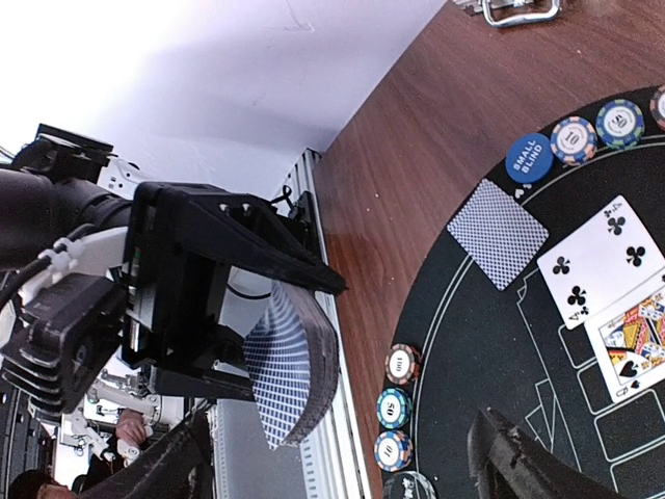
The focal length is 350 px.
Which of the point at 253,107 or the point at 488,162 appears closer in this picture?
the point at 488,162

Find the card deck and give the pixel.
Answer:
(297, 364)

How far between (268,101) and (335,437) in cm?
55.6

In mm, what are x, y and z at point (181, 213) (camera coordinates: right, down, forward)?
(-65, -14, 136)

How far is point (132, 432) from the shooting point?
2.530 ft

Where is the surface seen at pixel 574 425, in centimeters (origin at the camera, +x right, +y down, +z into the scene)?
(16.0, 12.1, 18.0)

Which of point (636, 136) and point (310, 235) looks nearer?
point (636, 136)

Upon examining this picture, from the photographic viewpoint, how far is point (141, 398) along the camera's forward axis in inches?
36.40

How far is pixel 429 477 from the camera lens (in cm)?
25.9

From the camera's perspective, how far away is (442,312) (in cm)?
31.1

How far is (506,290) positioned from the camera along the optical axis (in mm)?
261

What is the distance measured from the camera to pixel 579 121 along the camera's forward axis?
0.731ft

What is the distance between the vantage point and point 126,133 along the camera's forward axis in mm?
591

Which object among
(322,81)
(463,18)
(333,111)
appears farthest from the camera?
(333,111)

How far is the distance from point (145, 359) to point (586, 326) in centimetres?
27.7

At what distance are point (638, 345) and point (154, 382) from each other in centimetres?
28.2

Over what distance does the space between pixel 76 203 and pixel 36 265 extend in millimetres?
101

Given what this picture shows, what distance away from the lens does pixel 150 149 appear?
0.63m
